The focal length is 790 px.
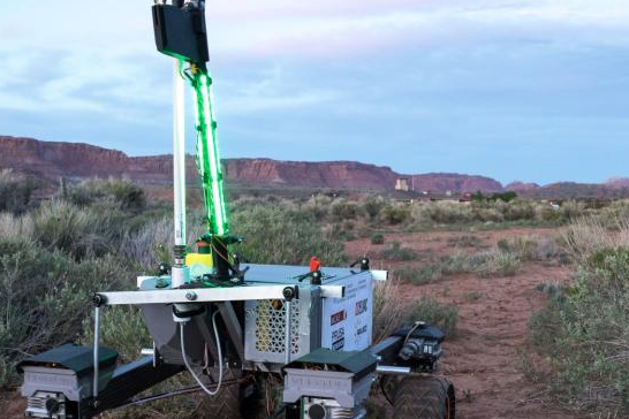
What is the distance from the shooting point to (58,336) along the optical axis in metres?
7.93

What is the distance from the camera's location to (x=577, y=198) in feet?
200

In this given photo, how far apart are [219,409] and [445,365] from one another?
118 inches

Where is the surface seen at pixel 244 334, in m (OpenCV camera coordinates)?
(-0.35, 0.64, 4.07)

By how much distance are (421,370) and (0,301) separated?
468cm

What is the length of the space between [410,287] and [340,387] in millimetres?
9916

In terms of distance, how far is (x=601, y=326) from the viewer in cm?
681

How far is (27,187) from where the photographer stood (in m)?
20.2

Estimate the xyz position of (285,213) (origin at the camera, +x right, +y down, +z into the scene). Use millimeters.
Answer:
(-337, 54, 9487)

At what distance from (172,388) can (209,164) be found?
301 cm

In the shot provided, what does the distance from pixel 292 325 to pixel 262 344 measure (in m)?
0.21

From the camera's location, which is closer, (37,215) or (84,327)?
(84,327)

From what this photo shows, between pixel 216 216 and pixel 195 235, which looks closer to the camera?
pixel 216 216

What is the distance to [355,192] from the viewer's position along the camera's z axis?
77507 millimetres

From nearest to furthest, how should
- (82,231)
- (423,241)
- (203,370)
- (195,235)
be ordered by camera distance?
(203,370)
(195,235)
(82,231)
(423,241)

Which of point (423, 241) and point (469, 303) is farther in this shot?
point (423, 241)

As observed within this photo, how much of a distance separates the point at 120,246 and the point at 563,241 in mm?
9064

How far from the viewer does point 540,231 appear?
82.6ft

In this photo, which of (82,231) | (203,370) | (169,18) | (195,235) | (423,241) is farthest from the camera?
(423,241)

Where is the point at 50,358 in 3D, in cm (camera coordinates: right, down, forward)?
(-123, 70, 383)

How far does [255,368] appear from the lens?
161 inches

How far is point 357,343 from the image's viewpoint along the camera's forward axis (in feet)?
14.8

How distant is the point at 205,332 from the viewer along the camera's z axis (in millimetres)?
3908
